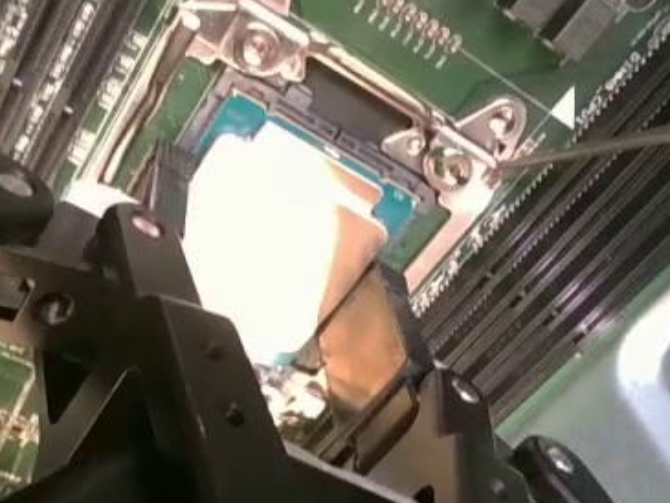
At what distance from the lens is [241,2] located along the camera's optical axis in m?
0.129

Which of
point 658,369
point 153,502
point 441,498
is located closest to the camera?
point 153,502

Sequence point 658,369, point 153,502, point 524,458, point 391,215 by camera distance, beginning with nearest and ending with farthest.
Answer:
point 153,502
point 524,458
point 391,215
point 658,369

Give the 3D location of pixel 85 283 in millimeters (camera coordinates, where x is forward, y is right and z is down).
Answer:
(97, -34, 4)

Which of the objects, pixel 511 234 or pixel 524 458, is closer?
pixel 524 458

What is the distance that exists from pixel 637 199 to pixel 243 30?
0.091 metres

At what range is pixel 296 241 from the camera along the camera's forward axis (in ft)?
0.481

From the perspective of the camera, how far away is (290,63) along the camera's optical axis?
13.5 centimetres

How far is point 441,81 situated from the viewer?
0.143 metres

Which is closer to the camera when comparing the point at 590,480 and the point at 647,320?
the point at 590,480

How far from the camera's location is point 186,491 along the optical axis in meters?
0.069

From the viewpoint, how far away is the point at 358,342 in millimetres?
145

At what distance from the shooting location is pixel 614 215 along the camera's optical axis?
165 millimetres

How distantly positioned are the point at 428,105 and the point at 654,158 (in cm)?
5.0

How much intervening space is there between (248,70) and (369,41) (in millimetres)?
23

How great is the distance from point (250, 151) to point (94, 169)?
0.032 m

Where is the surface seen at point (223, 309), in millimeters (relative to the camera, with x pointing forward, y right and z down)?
(150, -23, 12)

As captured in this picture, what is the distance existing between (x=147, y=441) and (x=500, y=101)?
3.93 inches

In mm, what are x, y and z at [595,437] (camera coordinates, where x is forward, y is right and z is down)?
(178, 61, 44)

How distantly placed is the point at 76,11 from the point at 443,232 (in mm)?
86

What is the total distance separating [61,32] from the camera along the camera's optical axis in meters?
0.126

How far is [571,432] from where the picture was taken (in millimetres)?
184
